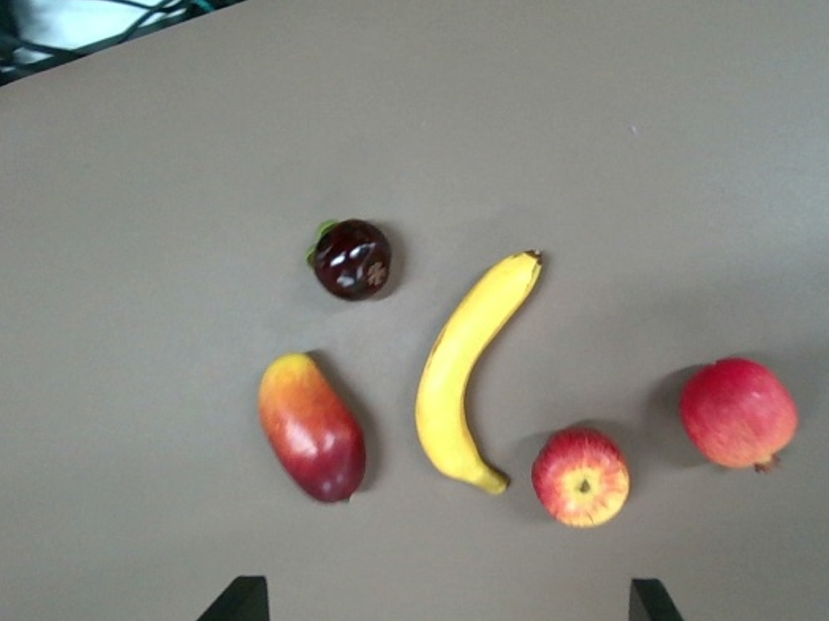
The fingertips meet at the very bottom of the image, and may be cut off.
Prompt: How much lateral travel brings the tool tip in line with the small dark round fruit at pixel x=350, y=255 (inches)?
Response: Estimate: 3.5 in to the left.

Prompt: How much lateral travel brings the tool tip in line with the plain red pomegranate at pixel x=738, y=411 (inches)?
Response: Estimate: 7.0 in to the right.

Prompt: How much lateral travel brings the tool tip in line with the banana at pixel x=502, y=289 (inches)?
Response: Estimate: 0.8 in to the right.

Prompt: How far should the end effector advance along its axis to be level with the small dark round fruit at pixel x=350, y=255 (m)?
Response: Roughly 0.292 m ahead of the tips.

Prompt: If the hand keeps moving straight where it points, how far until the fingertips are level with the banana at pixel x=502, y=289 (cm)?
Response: About 30.0 cm, forward only.

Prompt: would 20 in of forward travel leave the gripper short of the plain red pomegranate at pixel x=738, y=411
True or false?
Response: False

